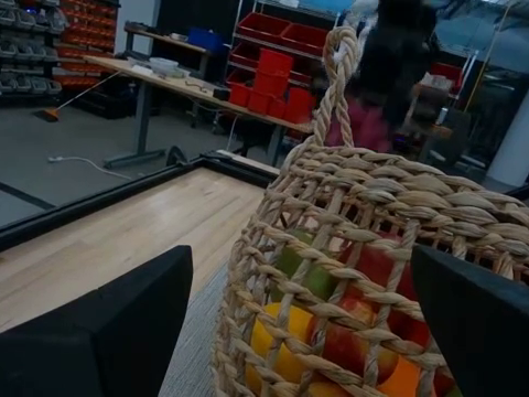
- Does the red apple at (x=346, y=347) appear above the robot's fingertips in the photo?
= no
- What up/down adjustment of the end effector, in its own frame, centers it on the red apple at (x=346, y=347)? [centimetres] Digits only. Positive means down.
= 6.1
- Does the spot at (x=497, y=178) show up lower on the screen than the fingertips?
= no
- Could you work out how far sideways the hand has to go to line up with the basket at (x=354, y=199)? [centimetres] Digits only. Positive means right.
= 3.3
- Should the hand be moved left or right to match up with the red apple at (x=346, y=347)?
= right
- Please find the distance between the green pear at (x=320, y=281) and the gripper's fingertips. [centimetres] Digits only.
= 7.2
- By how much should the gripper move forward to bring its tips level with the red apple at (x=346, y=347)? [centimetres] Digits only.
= 3.2
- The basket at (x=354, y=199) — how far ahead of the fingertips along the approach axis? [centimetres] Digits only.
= 8.7
